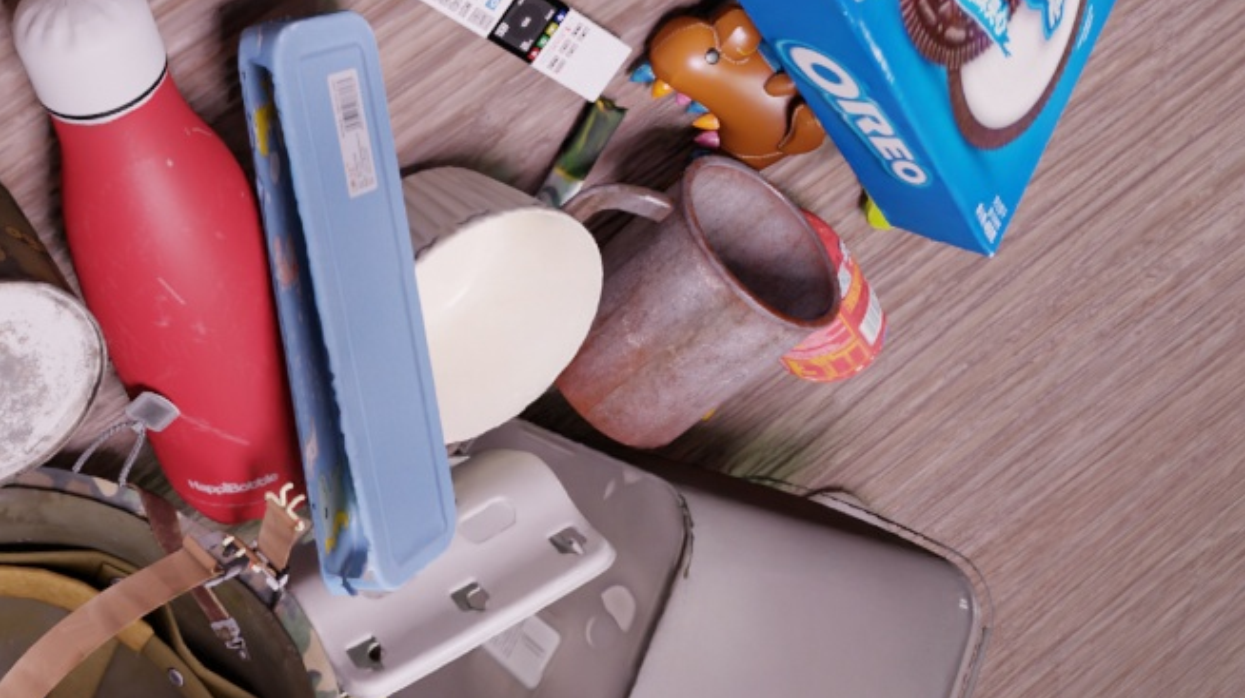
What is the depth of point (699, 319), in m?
0.712
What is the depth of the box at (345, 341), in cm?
62.7
